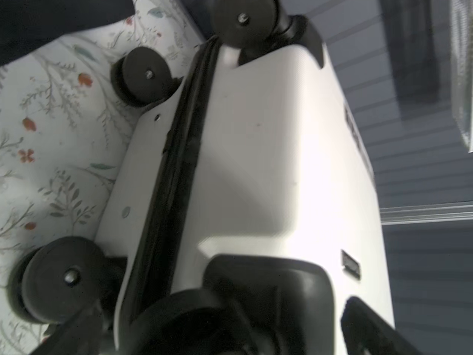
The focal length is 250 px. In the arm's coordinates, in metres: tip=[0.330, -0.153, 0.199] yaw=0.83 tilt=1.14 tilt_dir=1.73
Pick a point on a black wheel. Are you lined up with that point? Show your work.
Black wheel: pixel (245, 5)
Going straight down, the gripper lands at: (48, 289)
Gap right in the picture ≈ 0.066 m
Gap up in the picture ≈ 0.215 m
Picture right, in the arm's axes = (cos(yaw), sin(yaw)) = (cos(0.83), sin(0.83)) = (0.675, 0.738)
Picture up, in the arm's axes = (-sin(yaw), cos(yaw)) = (-0.738, 0.675)
Move = gap right * picture right + gap up * picture up = 0.066 * (0.675, 0.738) + 0.215 * (-0.738, 0.675) = (-0.114, 0.194) m
Target = tip + move = (0.330, -0.153) + (-0.114, 0.194) = (0.216, 0.041) m
Distance to move = sqrt((-0.114)^2 + 0.194^2) = 0.225 m
Lined up (within 0.02 m)? 0.225 >= 0.02, so no
